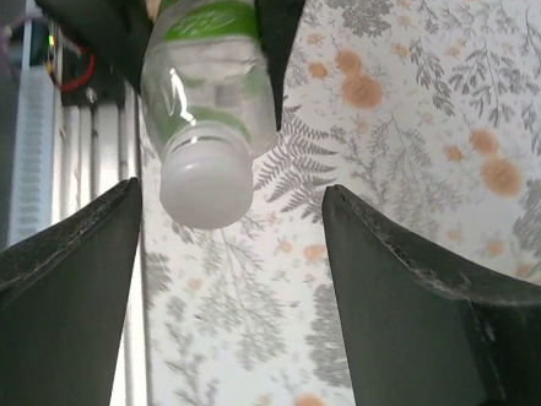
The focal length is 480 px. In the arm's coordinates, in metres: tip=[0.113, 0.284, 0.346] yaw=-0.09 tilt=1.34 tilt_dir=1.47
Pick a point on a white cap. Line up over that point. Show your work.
White cap: pixel (205, 171)
Spot straight below the gripper: (231, 213)
Offset right in the picture ≈ -0.009 m
Offset up in the picture ≈ 0.010 m
Picture right, in the arm's axes = (cos(yaw), sin(yaw)) = (cos(-0.09), sin(-0.09)) = (0.996, -0.090)
Picture up, in the arm's axes = (-sin(yaw), cos(yaw)) = (0.090, 0.996)
Move = offset right · picture right + offset up · picture up = -0.009 · (0.996, -0.090) + 0.010 · (0.090, 0.996) = (-0.008, 0.011) m
Goal = tip + move = (0.113, 0.284) + (-0.008, 0.011) = (0.105, 0.295) m
Length of the move = √((-0.008)² + 0.011²) = 0.014 m
Lined up before moving (within 0.02 m)? 0.014 < 0.02, so yes
